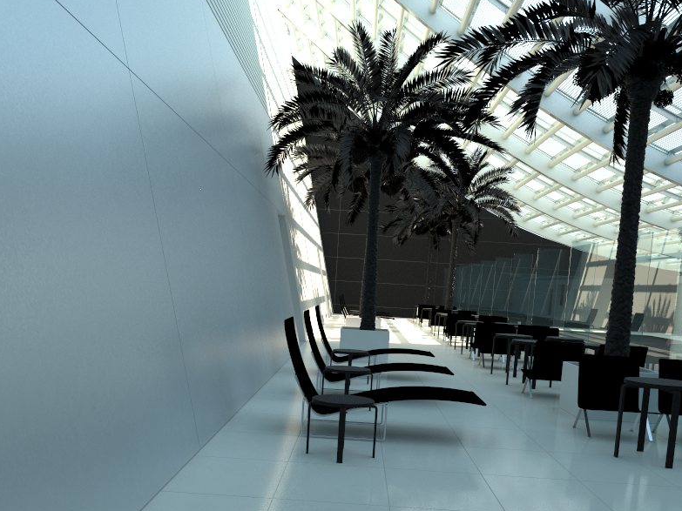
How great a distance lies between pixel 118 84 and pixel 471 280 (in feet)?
79.6

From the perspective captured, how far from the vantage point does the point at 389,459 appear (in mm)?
6598

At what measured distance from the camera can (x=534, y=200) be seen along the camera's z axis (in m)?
33.9

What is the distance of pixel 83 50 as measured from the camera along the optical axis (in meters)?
5.49

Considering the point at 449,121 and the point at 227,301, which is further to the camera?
the point at 449,121

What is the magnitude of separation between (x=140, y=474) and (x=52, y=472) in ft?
4.32

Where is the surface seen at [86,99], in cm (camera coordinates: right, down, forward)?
(-172, -103, 534)

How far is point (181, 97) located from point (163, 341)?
3661 millimetres

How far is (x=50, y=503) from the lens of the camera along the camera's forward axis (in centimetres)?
346

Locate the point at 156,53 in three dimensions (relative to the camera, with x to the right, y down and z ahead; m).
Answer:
(-1.82, -1.96, 7.89)

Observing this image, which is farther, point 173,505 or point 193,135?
point 193,135

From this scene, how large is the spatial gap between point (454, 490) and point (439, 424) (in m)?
2.91

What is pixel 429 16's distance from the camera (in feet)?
72.3

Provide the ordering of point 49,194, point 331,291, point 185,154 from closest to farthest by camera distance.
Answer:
1. point 49,194
2. point 185,154
3. point 331,291

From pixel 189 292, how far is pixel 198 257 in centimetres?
80

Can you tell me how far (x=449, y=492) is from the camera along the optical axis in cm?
559

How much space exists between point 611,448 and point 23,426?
6.18 metres

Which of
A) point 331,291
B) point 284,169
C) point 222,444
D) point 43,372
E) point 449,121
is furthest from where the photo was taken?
point 331,291

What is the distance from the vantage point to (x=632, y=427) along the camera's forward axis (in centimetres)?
881

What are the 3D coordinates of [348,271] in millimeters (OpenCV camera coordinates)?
(412, 860, 40583)

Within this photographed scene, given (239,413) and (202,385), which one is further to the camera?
(239,413)

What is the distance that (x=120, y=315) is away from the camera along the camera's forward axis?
5.10 meters

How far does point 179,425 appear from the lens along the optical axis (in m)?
6.01
